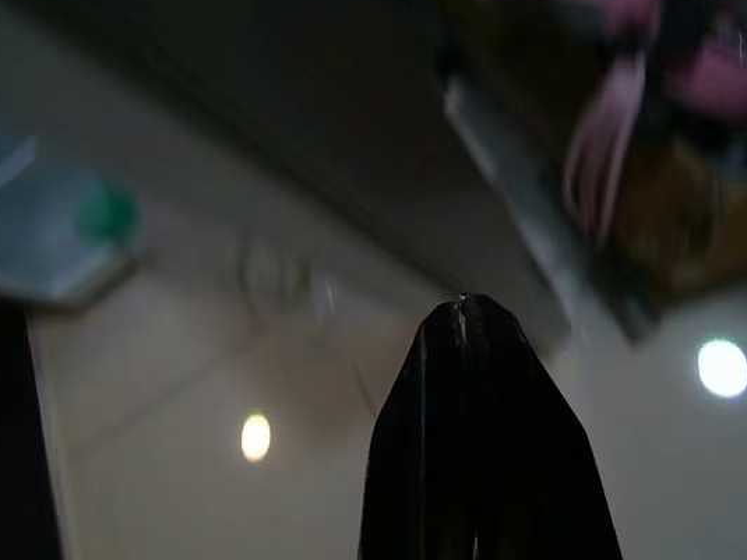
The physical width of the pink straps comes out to 4.6 cm.
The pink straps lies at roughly 45.7 cm from the camera.
